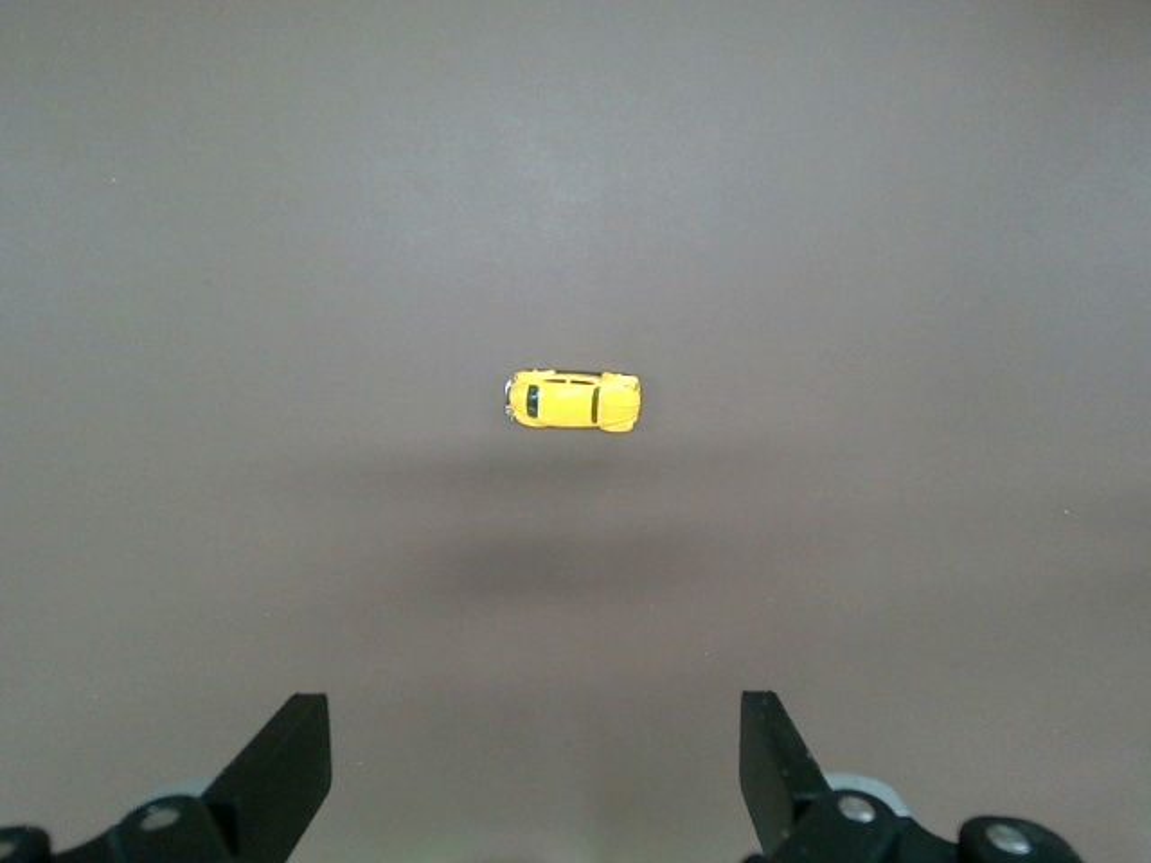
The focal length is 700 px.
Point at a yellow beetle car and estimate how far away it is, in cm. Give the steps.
Position in the image: (542, 396)
Edge pixels: (505, 396), (638, 403)
Size in pixels = √((638 − 505)² + (403 − 396)²) = 133 px
True size ≈ 10.8 cm
Distance from the camera = focal length × true size / size in pixels = 700 × 10.8 / 133 = 56.8 cm
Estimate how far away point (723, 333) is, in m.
0.58
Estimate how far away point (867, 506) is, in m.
0.61
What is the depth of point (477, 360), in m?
0.57
